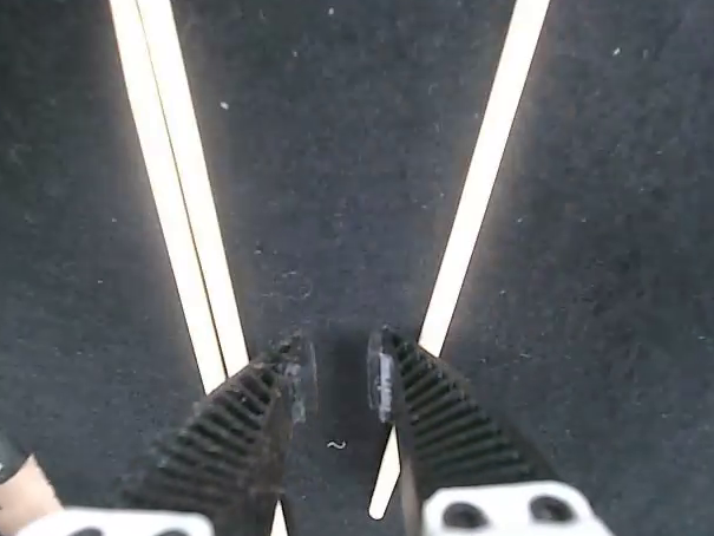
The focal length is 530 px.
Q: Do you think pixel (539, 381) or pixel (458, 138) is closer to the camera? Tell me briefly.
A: It's pixel (458, 138).
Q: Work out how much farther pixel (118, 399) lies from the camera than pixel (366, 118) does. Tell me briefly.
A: Around 36 millimetres deeper.
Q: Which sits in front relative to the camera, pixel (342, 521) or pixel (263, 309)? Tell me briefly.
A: Pixel (263, 309), it seems.
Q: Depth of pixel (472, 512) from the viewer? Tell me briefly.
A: Roughly 75 millimetres.
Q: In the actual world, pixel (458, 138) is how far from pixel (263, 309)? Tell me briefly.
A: Around 66 millimetres, point to point.
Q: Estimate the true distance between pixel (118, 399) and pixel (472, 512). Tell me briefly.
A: Just about 116 millimetres.
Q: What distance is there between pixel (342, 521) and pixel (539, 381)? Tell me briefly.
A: I get 81 millimetres.
